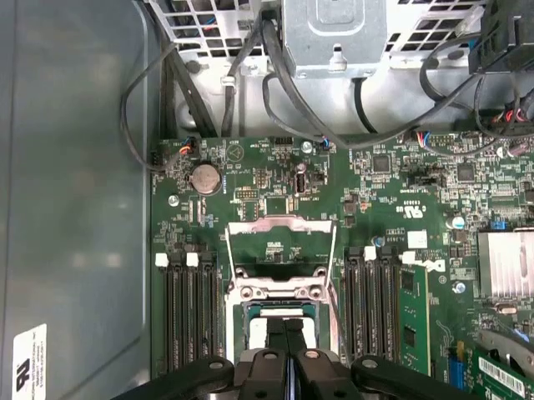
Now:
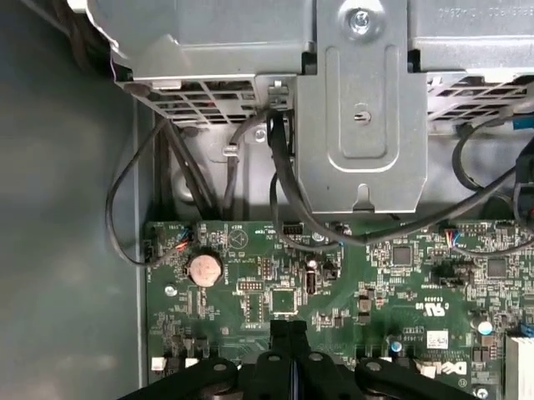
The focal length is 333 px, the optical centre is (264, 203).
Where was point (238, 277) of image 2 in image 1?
[235, 187]
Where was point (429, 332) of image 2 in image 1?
[409, 233]
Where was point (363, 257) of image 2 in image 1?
[347, 165]
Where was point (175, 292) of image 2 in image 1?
[177, 202]
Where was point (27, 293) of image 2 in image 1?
[60, 122]
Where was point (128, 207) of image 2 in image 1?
[138, 119]
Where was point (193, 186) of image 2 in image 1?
[195, 111]
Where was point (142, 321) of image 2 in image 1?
[146, 227]
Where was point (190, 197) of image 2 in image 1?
[192, 124]
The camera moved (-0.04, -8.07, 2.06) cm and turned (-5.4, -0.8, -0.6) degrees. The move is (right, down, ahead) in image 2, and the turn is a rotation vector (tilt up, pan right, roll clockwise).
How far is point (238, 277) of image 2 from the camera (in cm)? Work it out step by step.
Match in image 1: (235, 187)
Lens distortion: small
Without the rotation = (235, 187) rotated by (5.4, 0.8, 0.6) degrees = (240, 155)
Shift in y = 155 - 277 = -122 px
Pixels from centre = 155 - 203 = -48 px
Depth = (focal length * move down - pixels from centre * move ahead) / shift = (333 * (-8.07) - (-48) * 2.06) / (-122) = (-2687.31 - (-98.88)) / (-122) = -2588.43 / (-122) = 21.2 cm
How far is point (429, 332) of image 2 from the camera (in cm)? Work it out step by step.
Match in image 1: (409, 233)
Lens distortion: small
Without the rotation = (409, 233) rotated by (5.4, 0.8, 0.6) degrees = (414, 203)
Shift in y = 203 - 332 = -129 px
Pixels from centre = 203 - 203 = 0 px
Depth = (focal length * move down - pixels from centre * move ahead) / shift = (333 * (-8.07) - 0 * 2.06) / (-129) = (-2687.31 - 0) / (-129) = -2687.31 / (-129) = 20.8 cm
